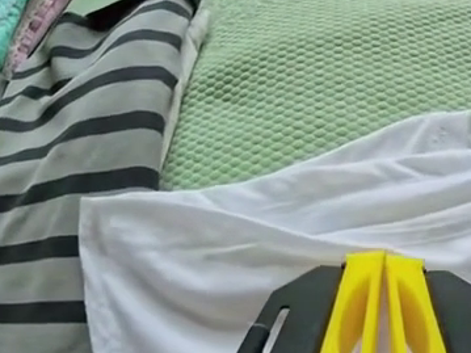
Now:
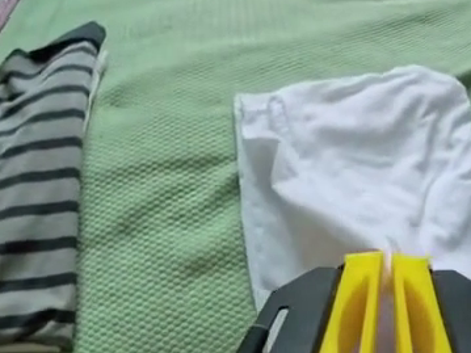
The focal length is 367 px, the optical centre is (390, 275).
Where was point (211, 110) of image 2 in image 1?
[403, 120]
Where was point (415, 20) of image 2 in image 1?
out of view
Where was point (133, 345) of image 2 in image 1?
out of view
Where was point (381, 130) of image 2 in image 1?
out of view
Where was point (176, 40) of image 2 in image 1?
out of view
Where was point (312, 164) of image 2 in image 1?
out of view
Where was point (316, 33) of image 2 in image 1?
out of view
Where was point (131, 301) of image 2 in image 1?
out of view
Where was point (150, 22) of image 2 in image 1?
out of view
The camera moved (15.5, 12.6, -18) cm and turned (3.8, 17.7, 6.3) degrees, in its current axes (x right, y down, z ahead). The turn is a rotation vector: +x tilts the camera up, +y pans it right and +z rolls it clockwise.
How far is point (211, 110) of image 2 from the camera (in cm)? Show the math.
In image 1: (403, 120)
Lens distortion: too large to triangulate
Estimated depth ≈ 41.9 cm
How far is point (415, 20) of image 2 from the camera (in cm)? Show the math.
In image 1: out of view, so can't triangulate
Estimated depth ≈ 62.9 cm
